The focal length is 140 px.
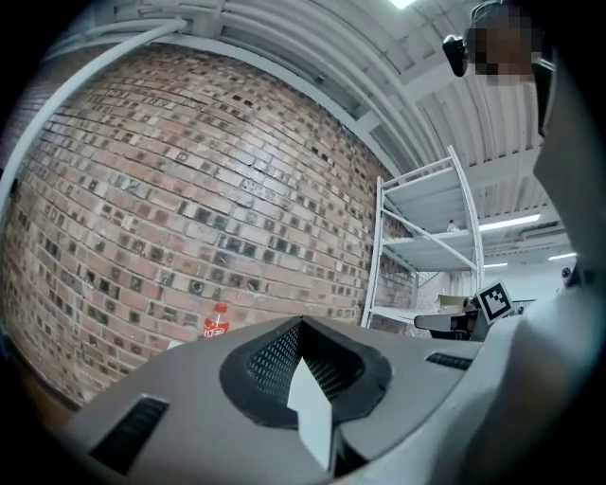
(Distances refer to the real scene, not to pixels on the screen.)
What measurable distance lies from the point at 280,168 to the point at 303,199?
0.626 feet

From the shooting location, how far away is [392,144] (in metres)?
1.530

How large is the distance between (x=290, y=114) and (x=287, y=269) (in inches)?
36.70

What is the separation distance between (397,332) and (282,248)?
136.9 cm

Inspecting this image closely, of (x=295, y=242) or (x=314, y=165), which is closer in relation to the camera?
(x=295, y=242)

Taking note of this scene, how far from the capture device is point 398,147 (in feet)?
5.028

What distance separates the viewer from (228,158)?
0.523 metres

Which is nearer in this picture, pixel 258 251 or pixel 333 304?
pixel 258 251

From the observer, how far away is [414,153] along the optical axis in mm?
1199

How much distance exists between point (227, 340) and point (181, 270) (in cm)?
50.1

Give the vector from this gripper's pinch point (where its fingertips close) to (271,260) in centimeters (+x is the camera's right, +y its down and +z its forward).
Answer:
(-13.7, 3.1, 46.4)

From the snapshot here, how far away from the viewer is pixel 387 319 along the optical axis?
988 millimetres

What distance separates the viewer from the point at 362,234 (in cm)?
90.9

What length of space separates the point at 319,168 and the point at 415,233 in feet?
4.539

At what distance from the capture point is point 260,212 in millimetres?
575

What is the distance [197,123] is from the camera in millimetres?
452

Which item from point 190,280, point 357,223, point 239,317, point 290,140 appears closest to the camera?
point 190,280

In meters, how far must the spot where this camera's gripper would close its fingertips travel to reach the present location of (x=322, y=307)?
0.637

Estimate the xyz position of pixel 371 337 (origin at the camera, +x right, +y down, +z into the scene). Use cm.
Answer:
(3.7, 5.3, 6.5)

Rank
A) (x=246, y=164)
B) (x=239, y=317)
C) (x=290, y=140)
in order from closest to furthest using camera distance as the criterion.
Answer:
(x=239, y=317) → (x=246, y=164) → (x=290, y=140)

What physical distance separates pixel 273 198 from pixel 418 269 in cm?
162.1

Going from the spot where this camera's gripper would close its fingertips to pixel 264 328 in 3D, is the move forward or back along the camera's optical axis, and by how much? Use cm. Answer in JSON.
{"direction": "back", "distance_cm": 2.4}

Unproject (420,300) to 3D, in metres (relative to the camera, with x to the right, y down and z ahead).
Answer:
(1.572, 0.806, 1.509)

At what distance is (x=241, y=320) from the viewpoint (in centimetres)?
47.8

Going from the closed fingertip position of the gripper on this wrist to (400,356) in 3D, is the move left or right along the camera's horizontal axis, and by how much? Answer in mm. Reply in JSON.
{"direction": "right", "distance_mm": 31}

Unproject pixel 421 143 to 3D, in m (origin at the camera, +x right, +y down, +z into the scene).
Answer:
(1.277, -1.044, 1.095)

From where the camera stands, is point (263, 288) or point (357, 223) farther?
point (357, 223)
